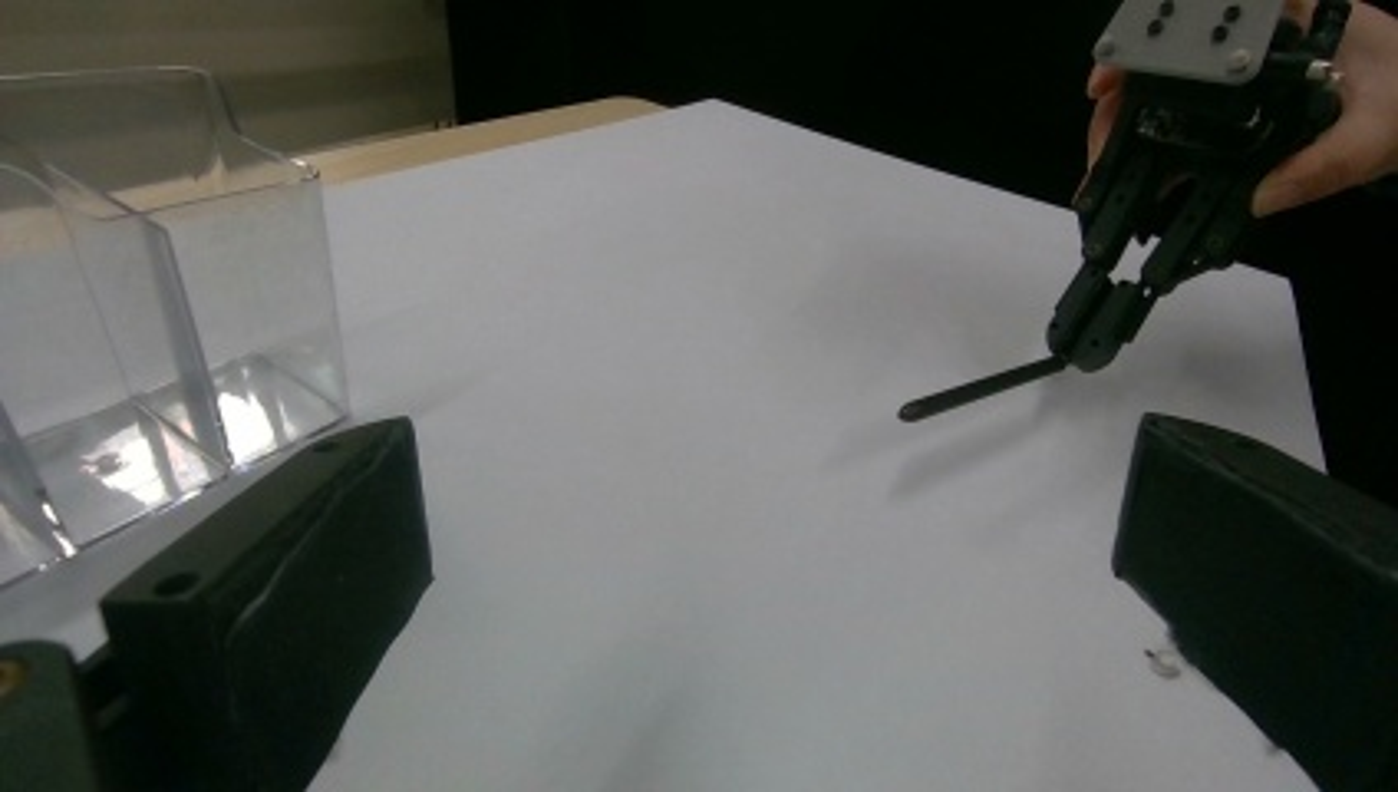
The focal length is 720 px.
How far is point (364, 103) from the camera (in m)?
1.673
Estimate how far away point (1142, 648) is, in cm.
22.5
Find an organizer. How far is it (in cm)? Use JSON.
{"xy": [173, 361], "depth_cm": 18.5}
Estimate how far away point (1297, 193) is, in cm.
26.4
